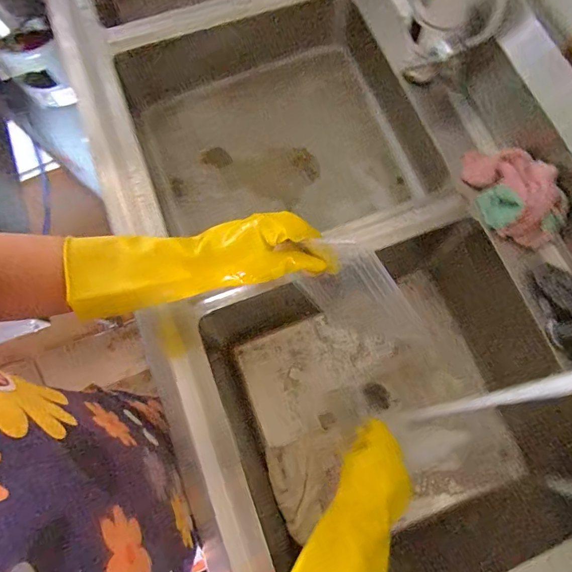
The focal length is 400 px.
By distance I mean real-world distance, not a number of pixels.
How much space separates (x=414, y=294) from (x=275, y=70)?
0.519 metres

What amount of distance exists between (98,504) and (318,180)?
2.028 ft

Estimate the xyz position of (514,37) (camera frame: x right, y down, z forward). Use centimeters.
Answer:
(33.1, -35.8, 56.4)

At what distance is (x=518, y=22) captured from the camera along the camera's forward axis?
549mm

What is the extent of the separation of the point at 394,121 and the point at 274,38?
0.893 feet

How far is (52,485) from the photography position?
0.251 m

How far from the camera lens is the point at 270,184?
0.761 meters

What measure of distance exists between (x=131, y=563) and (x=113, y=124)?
42.70 inches

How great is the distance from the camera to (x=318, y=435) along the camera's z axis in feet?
2.374

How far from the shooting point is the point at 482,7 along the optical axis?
1.624 feet

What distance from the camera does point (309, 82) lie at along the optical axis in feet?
2.602

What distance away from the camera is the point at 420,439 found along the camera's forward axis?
25.92 inches

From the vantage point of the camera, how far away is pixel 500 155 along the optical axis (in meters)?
0.537

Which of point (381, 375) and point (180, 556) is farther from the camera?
point (381, 375)

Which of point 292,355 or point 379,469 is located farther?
point 292,355

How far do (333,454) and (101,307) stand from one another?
1.570 feet

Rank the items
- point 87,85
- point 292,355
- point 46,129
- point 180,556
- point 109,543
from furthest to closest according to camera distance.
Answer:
point 46,129 > point 87,85 > point 292,355 > point 180,556 > point 109,543

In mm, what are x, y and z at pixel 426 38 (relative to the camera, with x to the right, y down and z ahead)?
(194, -341, 547)

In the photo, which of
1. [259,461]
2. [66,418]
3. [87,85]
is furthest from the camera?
[87,85]

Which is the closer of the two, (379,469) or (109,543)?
(109,543)

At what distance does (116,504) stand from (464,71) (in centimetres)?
72.7

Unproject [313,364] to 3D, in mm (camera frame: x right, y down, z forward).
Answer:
(56, 154, 780)

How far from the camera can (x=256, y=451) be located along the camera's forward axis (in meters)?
0.710
